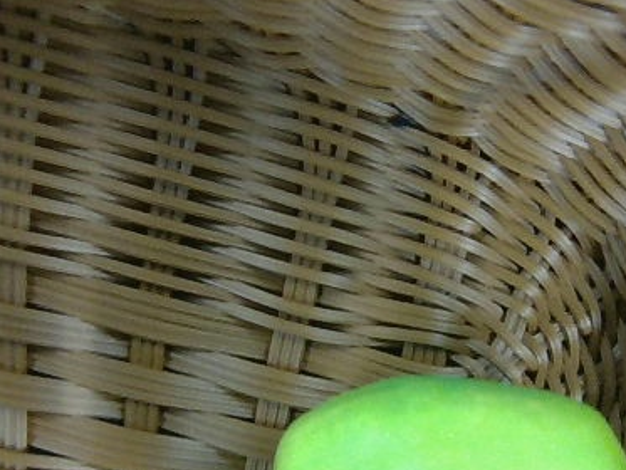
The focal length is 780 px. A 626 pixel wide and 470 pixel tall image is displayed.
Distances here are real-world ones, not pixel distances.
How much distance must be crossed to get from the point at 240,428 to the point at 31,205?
2.82 inches

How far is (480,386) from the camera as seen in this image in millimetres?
148

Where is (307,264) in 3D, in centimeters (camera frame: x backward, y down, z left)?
(-18.6, 0.7, 0.1)

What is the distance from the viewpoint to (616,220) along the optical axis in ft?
0.58

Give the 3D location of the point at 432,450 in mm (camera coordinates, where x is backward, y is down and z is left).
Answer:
(-133, 38, -21)

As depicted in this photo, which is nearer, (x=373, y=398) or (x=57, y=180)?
(x=373, y=398)

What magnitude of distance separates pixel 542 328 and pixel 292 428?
0.07 metres

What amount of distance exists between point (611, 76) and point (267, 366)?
102 millimetres

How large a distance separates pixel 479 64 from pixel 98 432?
0.12 m

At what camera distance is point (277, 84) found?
18.3 centimetres

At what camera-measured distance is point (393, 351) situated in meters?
0.19

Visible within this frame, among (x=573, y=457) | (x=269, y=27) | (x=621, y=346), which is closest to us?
(x=573, y=457)

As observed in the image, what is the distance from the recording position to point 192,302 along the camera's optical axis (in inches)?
7.43

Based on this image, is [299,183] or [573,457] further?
[299,183]

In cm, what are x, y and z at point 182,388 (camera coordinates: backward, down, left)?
(-19.0, 3.8, 3.2)

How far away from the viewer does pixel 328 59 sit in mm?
174

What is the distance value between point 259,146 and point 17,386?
0.08 metres

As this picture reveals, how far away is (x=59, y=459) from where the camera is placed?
192 millimetres

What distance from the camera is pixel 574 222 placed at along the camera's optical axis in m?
0.19

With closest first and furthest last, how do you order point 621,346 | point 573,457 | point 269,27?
point 573,457 → point 269,27 → point 621,346

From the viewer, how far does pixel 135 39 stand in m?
0.18

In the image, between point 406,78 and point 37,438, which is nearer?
point 406,78
